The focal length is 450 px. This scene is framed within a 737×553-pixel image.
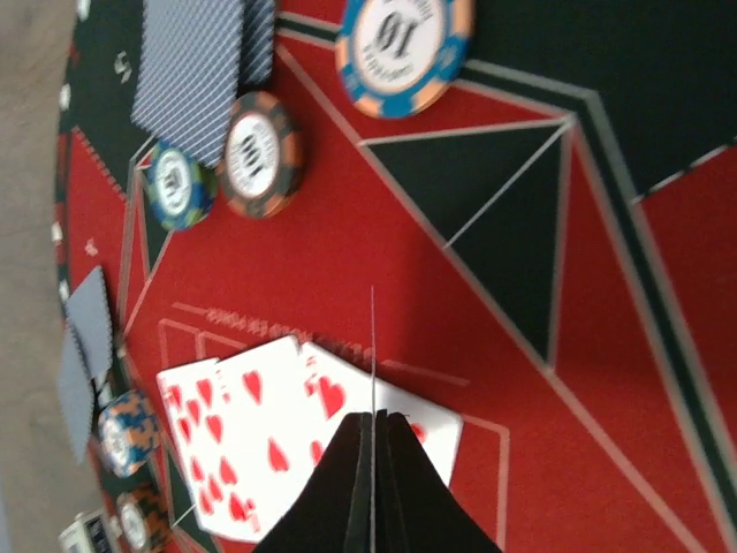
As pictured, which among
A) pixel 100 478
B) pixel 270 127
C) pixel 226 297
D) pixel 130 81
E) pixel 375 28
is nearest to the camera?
pixel 375 28

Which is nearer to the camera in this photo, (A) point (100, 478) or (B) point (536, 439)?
(B) point (536, 439)

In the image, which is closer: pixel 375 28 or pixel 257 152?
pixel 375 28

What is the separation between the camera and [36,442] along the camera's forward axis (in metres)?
0.439

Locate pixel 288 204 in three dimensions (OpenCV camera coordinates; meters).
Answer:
(-0.027, -0.025, 0.158)

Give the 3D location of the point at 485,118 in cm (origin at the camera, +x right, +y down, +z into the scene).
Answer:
(2.9, -3.9, 10.9)

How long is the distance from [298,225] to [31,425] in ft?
1.488

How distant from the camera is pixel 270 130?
0.139 m

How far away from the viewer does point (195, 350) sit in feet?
0.701

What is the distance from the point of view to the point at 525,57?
0.101 metres

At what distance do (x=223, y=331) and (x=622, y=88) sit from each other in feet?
0.548

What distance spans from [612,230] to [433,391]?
0.211ft

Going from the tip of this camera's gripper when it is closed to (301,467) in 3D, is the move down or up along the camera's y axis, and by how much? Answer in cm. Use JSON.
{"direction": "down", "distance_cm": 3.9}

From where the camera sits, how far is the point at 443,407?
12.9 centimetres

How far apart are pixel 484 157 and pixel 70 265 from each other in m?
0.302

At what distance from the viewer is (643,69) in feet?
0.288

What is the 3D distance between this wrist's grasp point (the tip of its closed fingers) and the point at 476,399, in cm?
3.9

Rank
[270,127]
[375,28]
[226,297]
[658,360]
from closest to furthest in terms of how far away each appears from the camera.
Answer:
[658,360] → [375,28] → [270,127] → [226,297]

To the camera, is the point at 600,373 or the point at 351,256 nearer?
the point at 600,373

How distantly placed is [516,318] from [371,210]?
0.053 metres

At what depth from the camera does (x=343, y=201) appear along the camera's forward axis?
14.2cm

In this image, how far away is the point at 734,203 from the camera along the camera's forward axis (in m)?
0.082

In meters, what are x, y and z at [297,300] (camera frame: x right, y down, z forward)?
(-0.025, 0.009, 0.162)

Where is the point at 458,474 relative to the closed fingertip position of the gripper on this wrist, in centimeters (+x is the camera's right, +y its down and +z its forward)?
(2.5, 2.2, 3.4)

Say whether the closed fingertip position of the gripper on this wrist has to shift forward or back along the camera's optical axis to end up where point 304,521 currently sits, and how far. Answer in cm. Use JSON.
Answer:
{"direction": "back", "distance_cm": 4.1}

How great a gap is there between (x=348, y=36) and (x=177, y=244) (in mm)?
130

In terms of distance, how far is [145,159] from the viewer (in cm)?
21.9
